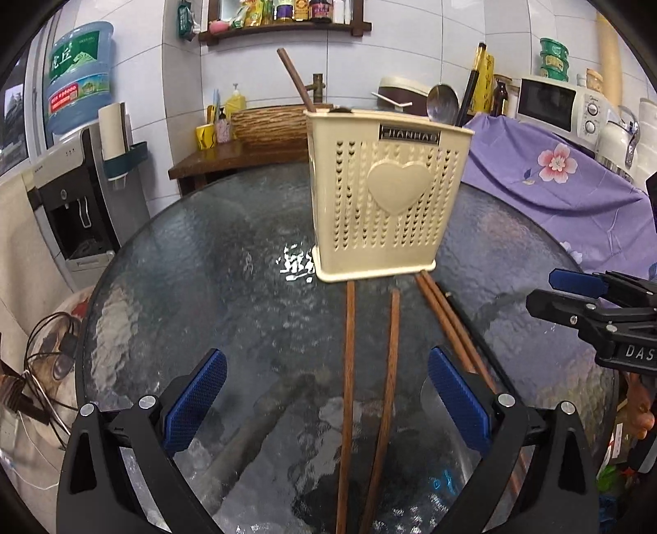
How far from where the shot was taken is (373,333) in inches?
7.98

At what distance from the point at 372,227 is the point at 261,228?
0.178 metres

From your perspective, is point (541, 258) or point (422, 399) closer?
point (422, 399)

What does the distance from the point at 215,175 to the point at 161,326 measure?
2.392 feet

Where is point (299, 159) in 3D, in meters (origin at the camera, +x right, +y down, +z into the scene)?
(-0.090, -0.367, 0.729)

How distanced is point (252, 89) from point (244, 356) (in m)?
1.195

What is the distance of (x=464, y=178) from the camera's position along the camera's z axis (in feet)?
2.300

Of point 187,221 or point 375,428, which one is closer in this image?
point 375,428

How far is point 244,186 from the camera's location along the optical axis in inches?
18.63

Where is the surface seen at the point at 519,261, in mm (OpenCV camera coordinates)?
(275, -21, 287)

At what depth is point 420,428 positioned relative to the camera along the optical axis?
0.138 metres

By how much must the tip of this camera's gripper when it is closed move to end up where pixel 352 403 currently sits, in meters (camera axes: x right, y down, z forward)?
(0.017, 0.052, 0.025)

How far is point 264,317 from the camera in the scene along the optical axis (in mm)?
215

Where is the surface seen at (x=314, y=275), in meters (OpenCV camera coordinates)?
(-0.014, -0.001, 0.260)

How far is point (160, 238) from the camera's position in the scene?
1.061ft

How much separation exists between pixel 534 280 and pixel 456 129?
0.236 meters

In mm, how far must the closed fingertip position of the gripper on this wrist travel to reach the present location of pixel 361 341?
74

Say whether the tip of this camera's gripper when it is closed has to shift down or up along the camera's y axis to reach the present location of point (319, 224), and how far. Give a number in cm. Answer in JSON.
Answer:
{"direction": "up", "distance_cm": 7.9}

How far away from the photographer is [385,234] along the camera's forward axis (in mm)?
226

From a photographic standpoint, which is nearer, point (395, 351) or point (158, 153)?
point (395, 351)

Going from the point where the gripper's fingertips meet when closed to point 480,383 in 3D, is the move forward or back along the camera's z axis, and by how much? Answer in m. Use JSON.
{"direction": "back", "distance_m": 0.057}

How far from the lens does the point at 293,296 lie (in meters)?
0.235

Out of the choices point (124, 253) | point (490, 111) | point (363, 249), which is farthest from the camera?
point (490, 111)

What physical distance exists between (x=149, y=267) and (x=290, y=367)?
0.780ft

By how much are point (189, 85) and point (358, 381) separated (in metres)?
1.175

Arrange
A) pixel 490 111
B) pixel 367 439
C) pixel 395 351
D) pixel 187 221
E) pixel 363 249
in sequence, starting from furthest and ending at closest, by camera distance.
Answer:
pixel 490 111, pixel 187 221, pixel 363 249, pixel 395 351, pixel 367 439

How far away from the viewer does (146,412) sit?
0.183 feet
